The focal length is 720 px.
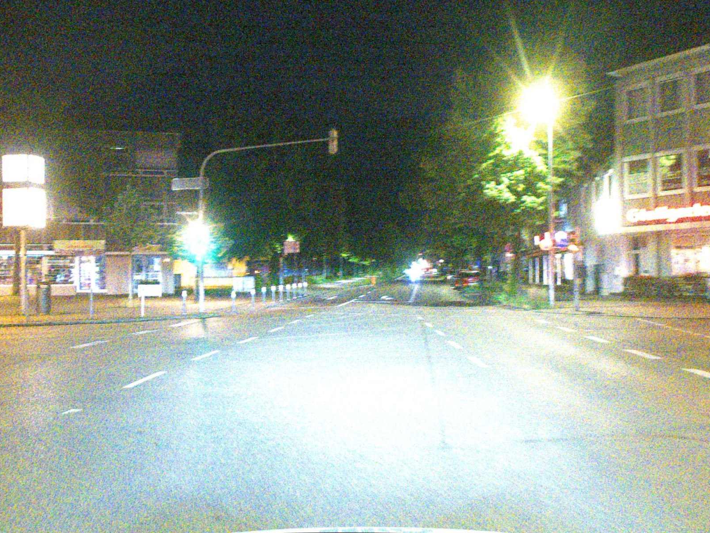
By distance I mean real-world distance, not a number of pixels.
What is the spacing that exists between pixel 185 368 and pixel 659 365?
7.89 m

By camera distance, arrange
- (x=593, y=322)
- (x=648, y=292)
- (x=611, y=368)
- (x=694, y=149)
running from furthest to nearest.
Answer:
1. (x=648, y=292)
2. (x=694, y=149)
3. (x=593, y=322)
4. (x=611, y=368)

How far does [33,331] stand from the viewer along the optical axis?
64.8ft

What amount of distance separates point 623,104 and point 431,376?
26.7 metres

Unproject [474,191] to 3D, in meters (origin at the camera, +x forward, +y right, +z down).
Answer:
(34.58, 5.73, -3.43)

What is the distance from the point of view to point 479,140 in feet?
109

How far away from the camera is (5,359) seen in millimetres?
13305

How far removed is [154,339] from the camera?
17.5 m

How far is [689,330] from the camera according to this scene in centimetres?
1914

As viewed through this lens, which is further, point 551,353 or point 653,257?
point 653,257

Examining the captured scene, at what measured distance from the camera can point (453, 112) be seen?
34.3 m

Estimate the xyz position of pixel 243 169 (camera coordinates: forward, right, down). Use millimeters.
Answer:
(51983, -8124, -6705)

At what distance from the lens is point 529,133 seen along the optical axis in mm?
31768

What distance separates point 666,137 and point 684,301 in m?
6.85

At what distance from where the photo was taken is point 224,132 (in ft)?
183

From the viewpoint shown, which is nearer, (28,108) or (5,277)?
(28,108)

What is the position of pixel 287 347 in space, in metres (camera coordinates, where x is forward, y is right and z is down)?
(14.72, -1.39, 1.59)

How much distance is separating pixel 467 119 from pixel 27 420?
2888 centimetres

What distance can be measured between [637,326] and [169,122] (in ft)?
131

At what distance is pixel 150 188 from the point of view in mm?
46506

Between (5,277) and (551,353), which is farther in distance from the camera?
(5,277)

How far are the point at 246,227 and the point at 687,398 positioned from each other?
143 ft

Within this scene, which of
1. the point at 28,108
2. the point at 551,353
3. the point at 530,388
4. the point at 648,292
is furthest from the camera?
the point at 28,108
